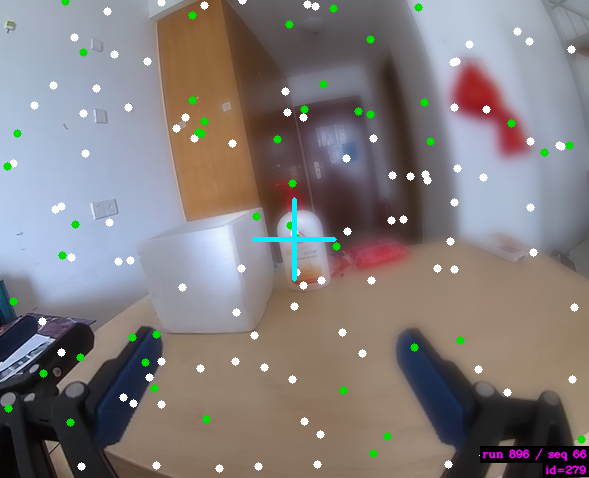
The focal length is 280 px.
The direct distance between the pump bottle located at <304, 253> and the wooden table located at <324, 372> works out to 24.6 centimetres.
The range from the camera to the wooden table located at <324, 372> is 28.0 centimetres.
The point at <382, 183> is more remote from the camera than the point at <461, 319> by 377.7 centimetres.
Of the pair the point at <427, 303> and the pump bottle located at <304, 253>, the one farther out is the pump bottle located at <304, 253>.
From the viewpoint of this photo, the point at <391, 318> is 36.2 centimetres away.
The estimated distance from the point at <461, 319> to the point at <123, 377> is 37.1 centimetres.
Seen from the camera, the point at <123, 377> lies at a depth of 7.1 centimetres.
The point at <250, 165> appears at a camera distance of 180.8 centimetres.
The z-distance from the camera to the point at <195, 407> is 24.6 centimetres.
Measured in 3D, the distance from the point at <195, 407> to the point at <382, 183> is 422.6 centimetres.
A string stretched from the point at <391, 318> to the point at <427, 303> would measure 6.8 centimetres.
